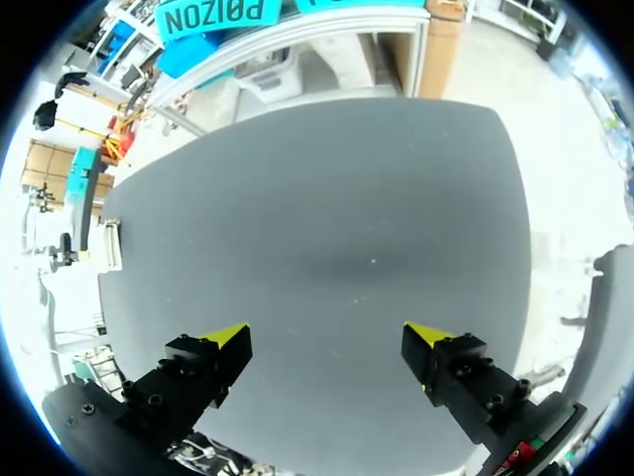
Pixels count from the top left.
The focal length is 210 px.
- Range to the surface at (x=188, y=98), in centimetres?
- about 151.4 cm
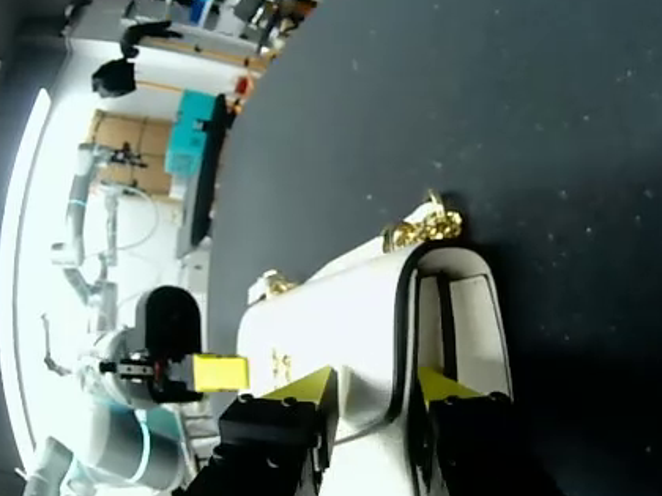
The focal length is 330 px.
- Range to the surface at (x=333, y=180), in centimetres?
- about 25.4 cm
